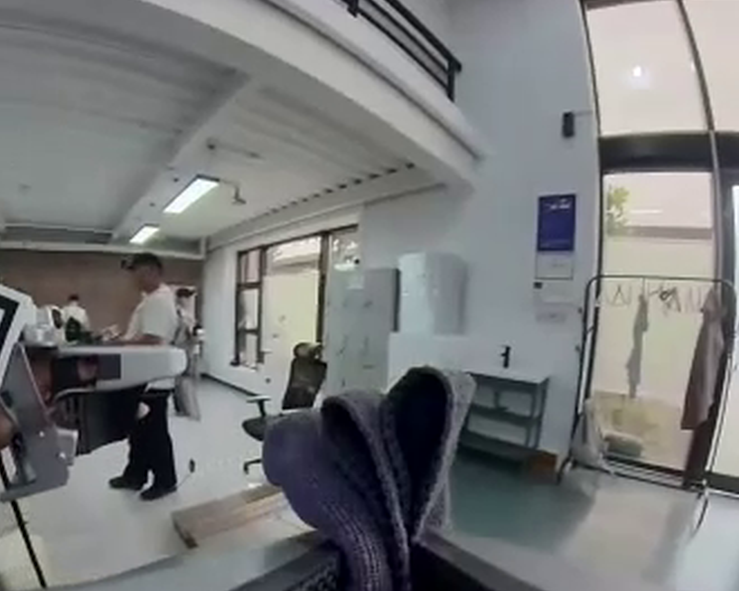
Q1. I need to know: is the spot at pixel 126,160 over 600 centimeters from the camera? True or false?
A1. false

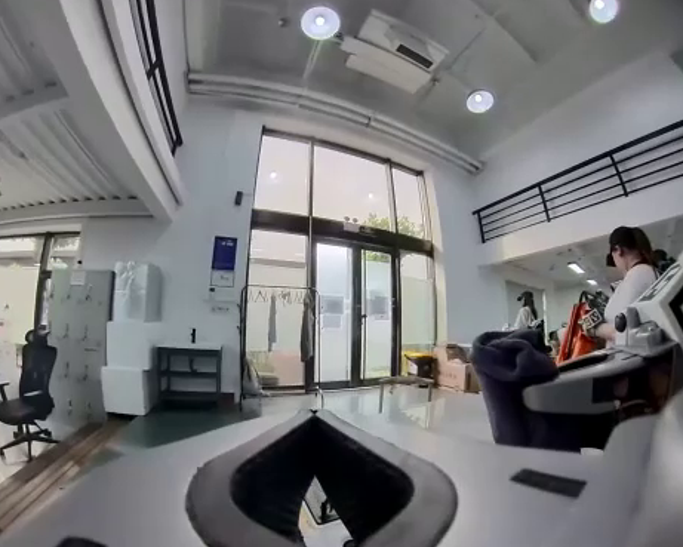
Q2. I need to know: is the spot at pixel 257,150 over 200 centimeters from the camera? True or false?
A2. true

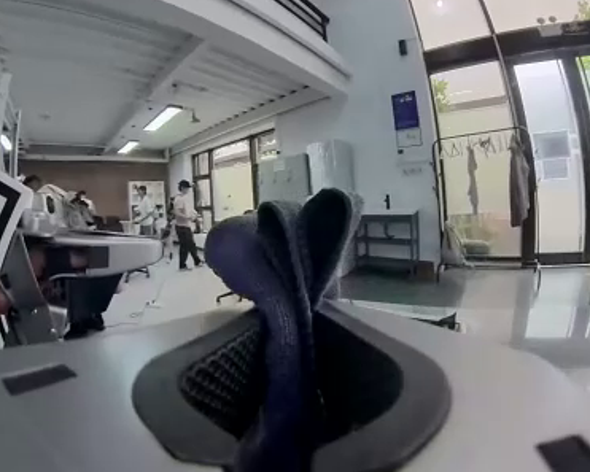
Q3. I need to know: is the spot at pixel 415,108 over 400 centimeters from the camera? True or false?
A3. false

